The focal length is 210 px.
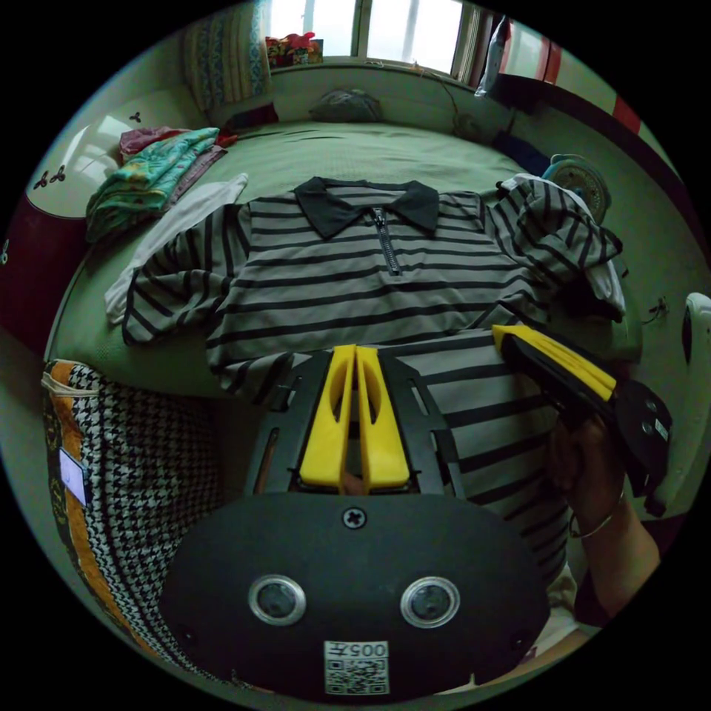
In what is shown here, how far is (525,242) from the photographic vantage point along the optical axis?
236 millimetres

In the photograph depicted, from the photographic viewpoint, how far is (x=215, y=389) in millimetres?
228

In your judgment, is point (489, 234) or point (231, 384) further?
point (489, 234)

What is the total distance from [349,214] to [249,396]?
11.30 inches

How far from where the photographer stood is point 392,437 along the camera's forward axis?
0.073 meters

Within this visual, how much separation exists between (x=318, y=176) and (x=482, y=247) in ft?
1.026

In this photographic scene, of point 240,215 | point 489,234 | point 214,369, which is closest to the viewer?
point 214,369

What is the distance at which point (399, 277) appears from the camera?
23.1cm

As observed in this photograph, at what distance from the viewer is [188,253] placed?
0.207 m

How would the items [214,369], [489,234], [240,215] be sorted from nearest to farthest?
[214,369], [240,215], [489,234]

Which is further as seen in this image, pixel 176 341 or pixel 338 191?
pixel 338 191

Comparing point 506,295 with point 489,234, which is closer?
point 506,295

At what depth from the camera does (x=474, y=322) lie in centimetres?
22.3

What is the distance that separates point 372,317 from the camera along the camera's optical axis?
8.98 inches

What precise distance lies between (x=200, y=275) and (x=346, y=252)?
194 mm

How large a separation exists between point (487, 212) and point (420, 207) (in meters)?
0.154

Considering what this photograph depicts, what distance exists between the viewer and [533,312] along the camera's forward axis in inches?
8.83

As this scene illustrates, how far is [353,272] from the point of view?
241mm

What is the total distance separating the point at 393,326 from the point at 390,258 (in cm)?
9.5

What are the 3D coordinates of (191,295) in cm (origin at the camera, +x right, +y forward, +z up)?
(-21.6, 21.0, 8.5)

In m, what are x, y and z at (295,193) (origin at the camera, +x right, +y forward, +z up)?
(-0.100, 0.263, 0.272)

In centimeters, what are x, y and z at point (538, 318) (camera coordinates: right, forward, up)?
(26.0, 22.7, 6.1)

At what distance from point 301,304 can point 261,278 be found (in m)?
0.065
